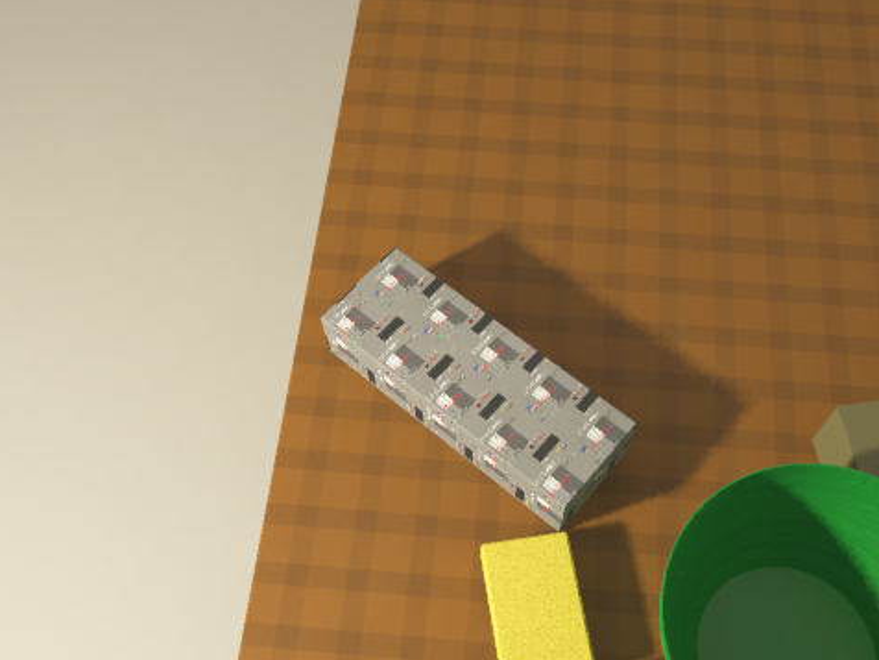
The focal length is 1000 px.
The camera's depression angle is 61°.
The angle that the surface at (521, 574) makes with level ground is 0°.
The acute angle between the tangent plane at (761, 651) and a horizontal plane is 0°.
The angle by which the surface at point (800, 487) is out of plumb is 15°.
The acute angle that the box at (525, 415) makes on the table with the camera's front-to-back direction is 45°.
